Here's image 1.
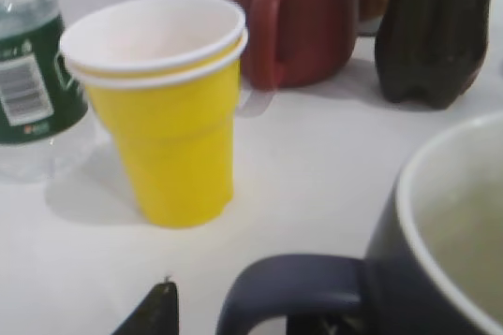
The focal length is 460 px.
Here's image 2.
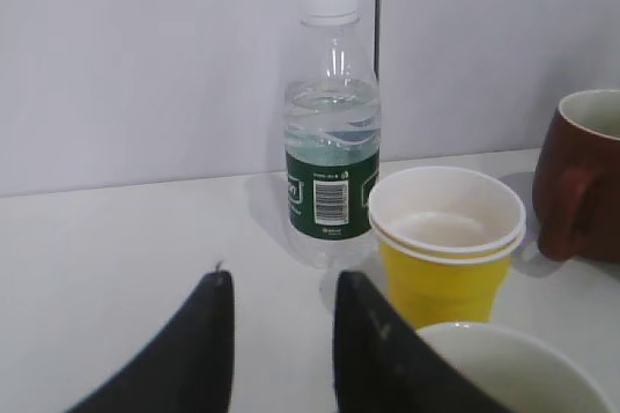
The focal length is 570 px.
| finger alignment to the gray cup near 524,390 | Right by 3 inches and down by 3 inches. |
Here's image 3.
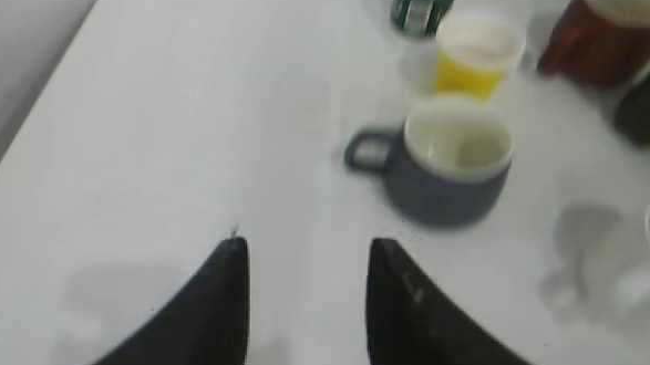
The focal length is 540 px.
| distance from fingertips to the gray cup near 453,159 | 14 inches. |
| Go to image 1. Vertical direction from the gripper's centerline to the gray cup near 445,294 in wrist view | Up. |
